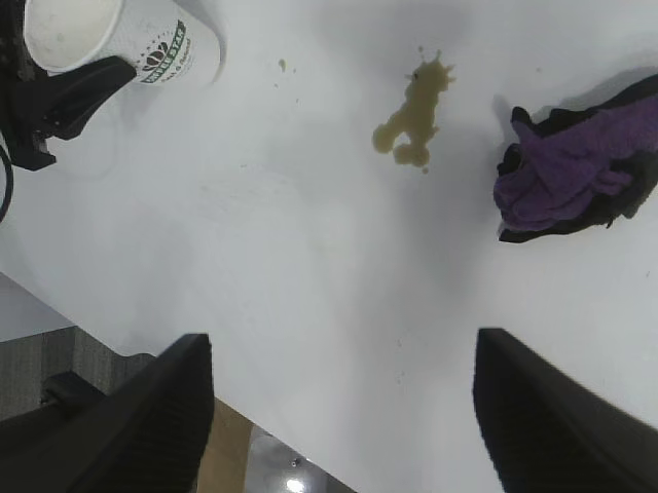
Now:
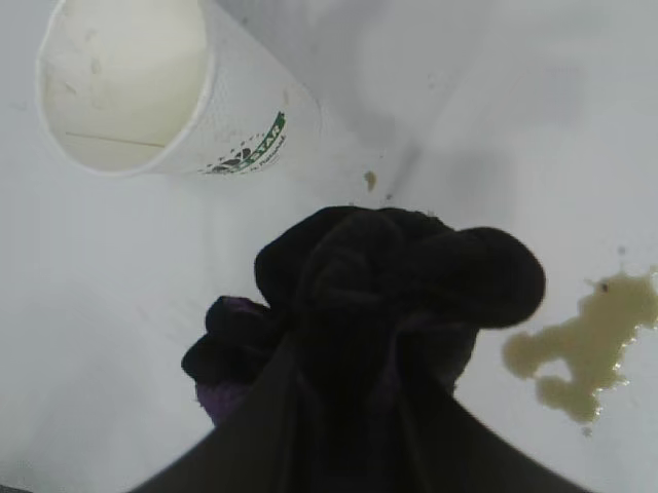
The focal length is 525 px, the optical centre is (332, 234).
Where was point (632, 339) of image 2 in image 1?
[437, 103]
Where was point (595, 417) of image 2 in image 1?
[428, 160]
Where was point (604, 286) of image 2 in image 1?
[415, 75]
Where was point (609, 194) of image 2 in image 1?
[407, 17]
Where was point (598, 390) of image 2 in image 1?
[427, 142]
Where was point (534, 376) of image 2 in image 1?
[391, 148]
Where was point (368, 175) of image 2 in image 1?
[280, 62]
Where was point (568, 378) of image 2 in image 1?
[409, 142]
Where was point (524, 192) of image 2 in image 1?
[364, 35]
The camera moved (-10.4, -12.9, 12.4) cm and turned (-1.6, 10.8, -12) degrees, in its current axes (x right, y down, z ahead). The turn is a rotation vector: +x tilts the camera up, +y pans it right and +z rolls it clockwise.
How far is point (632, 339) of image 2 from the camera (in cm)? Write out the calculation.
Match in image 1: (437, 103)
Lens distortion: small
With the camera's turn undone = (437, 103) rotated by (1.6, -10.8, 12) degrees = (364, 105)
Disparity in x = 364 − 632 = -268 px
Pixels from centre = 364 − 332 = 32 px
Depth = (focal length × move right − pixels from centre × move ahead) ÷ disparity = (525 × (-10.4) − 32 × 12.4) ÷ (-268) = (-5460 − 396.8) ÷ (-268) = -5856.8 ÷ (-268) = 21.9 cm
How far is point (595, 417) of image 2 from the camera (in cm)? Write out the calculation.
Match in image 1: (428, 160)
Lens distortion: small
With the camera's turn undone = (428, 160) rotated by (1.6, -10.8, 12) degrees = (343, 158)
Disparity in y = 158 − 417 = -259 px
Pixels from centre = 158 − 234 = -76 px
Depth = (focal length × move down − pixels from centre × move ahead) ÷ disparity = (525 × (-12.9) − (-76) × 12.4) ÷ (-259) = (-6772.5 − (-942.4)) ÷ (-259) = -5830.1 ÷ (-259) = 22.5 cm
